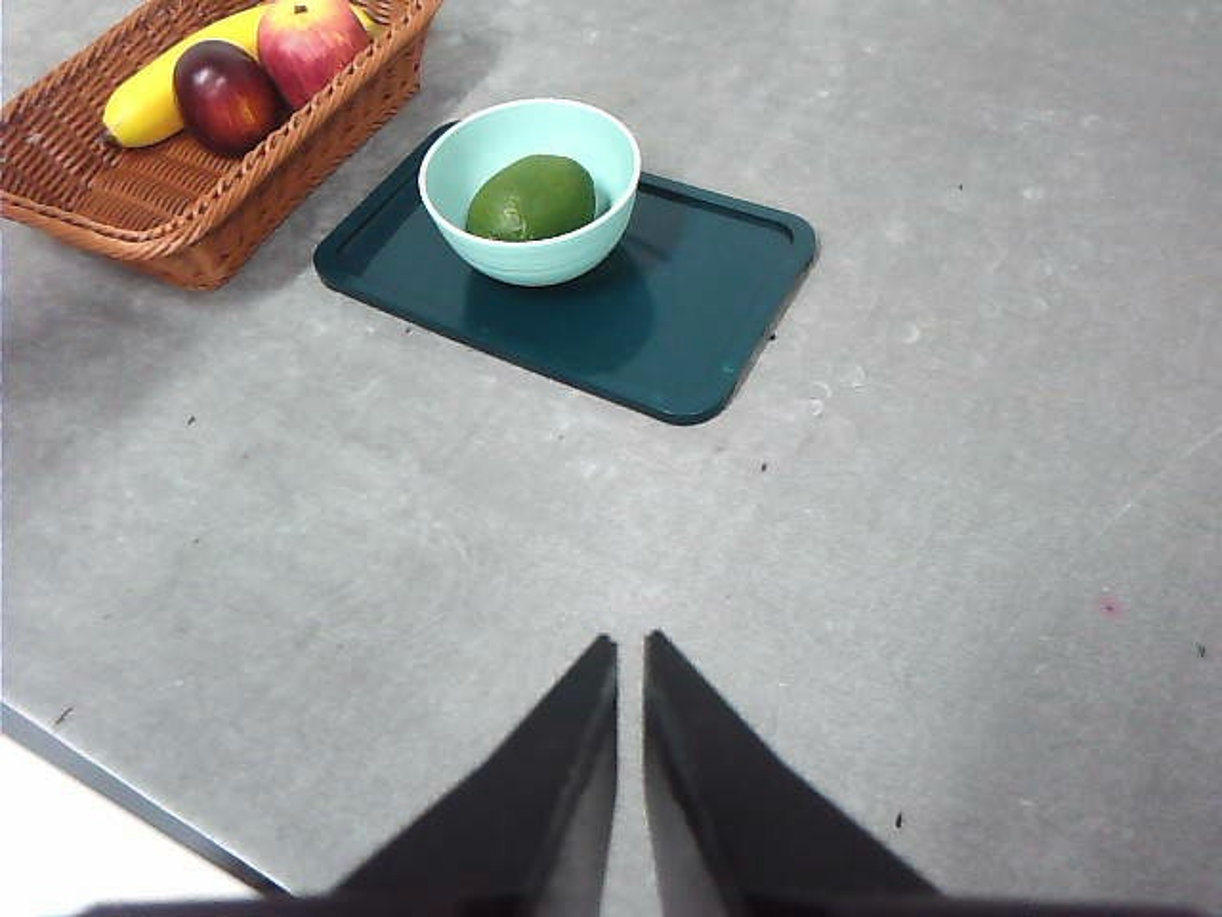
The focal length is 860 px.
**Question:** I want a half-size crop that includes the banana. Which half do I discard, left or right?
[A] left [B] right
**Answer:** B

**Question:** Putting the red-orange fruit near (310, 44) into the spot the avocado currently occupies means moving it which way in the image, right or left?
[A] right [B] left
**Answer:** A

